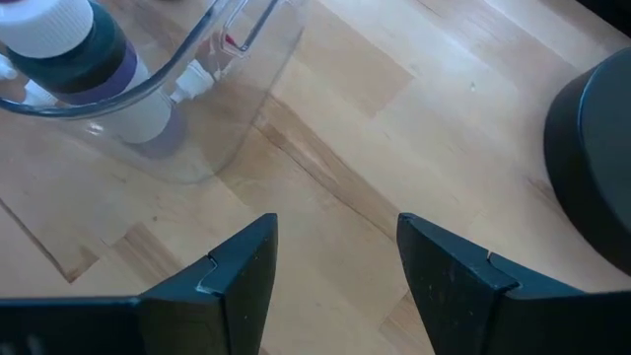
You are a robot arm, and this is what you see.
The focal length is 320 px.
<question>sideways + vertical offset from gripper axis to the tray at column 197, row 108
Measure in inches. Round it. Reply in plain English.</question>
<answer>3 in left and 1 in up, then it's aligned.</answer>
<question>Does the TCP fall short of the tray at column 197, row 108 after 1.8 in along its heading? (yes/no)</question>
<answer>yes</answer>
